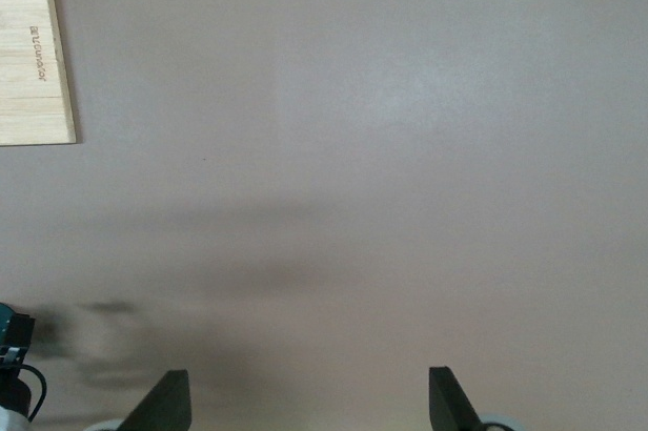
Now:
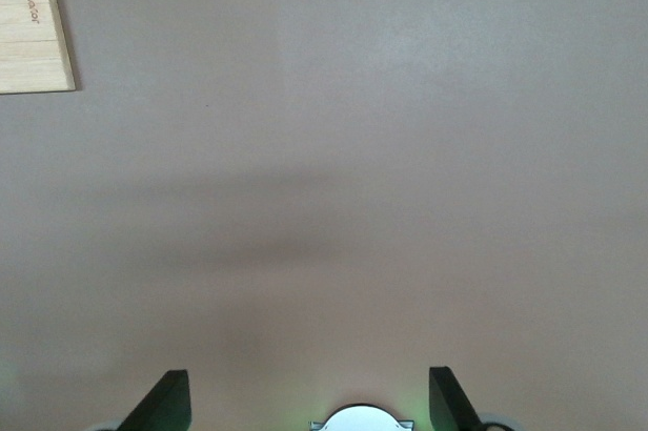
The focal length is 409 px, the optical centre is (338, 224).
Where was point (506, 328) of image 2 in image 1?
[500, 380]
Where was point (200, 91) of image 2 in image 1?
[198, 146]
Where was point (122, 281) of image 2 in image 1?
[111, 331]
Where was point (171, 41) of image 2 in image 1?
[172, 98]
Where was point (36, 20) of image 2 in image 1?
[43, 78]
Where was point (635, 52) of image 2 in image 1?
[613, 114]
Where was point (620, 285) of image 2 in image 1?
[611, 337]
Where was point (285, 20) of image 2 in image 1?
[282, 81]
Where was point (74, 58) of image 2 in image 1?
[76, 113]
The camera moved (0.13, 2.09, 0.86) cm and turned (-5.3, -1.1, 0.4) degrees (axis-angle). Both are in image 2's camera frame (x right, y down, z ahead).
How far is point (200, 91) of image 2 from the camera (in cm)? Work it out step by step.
In image 1: (198, 146)
Lens distortion: small
Without the rotation = (198, 146) rotated by (5.3, 1.1, -0.4) degrees = (203, 108)
Parallax in y = 108 - 91 = 17 px
Pixels from centre = 108 - 224 = -116 px
Depth = (focal length · move down - pixels from centre · move ahead) / parallax = (409 · 2.09 - (-116) · 0.86) / 17 = (854.81 - (-99.76)) / 17 = 954.57 / 17 = 56.2 cm
